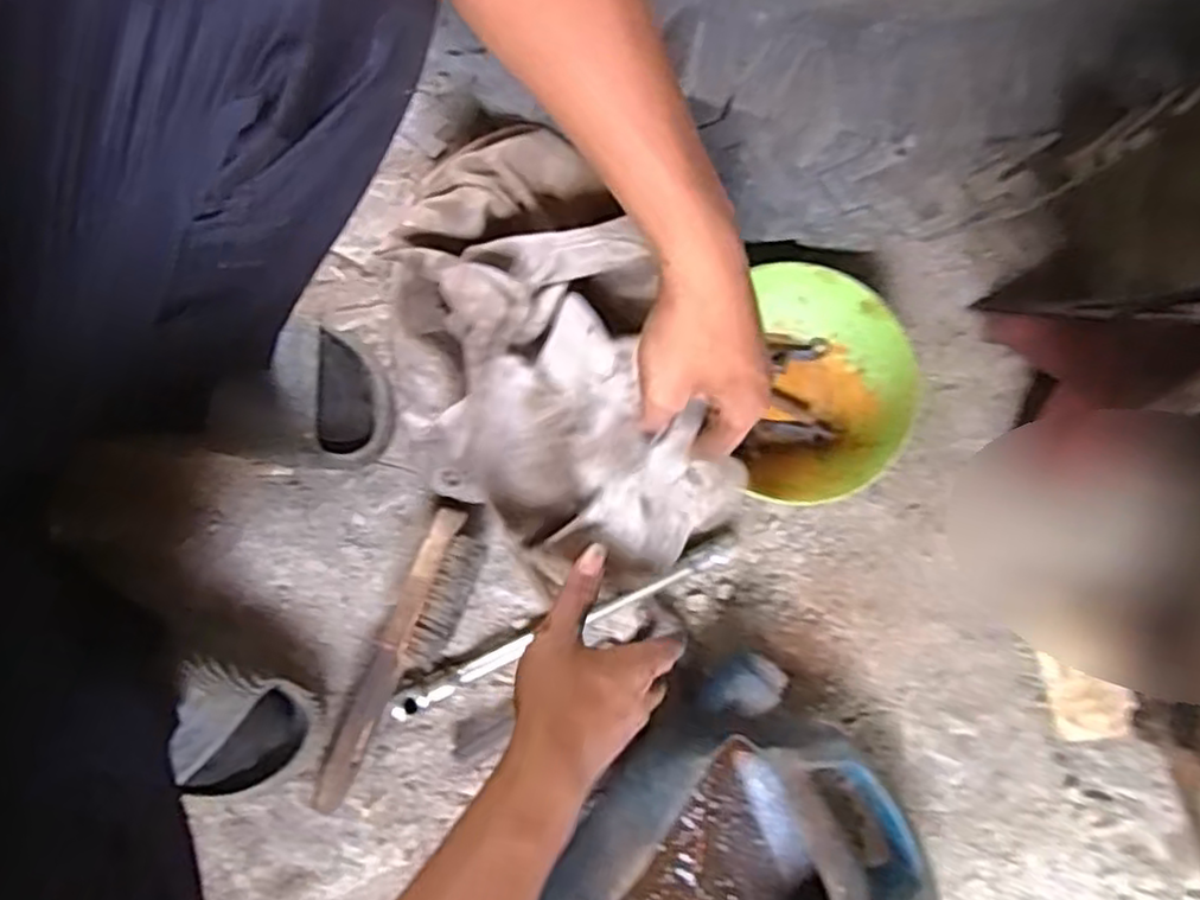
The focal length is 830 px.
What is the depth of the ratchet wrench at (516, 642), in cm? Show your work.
Edge pixels: (392, 706), (737, 535)
Physical span across the line of sight ~ 31.1 cm
Span in pixels = sqrt((737 - 392)**2 + (706 - 535)**2) = 385 px
Distance from the camera = focal length * physical span / span in pixels = 830 * 31.1 / 385 = 67.0 cm
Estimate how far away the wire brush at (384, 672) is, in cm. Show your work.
Edge pixels: (471, 503), (332, 812)
Physical span across the line of sight ~ 26.8 cm
Span in pixels = sqrt((471 - 332)**2 + (812 - 503)**2) = 339 px
Distance from the camera = focal length * physical span / span in pixels = 830 * 26.8 / 339 = 65.6 cm
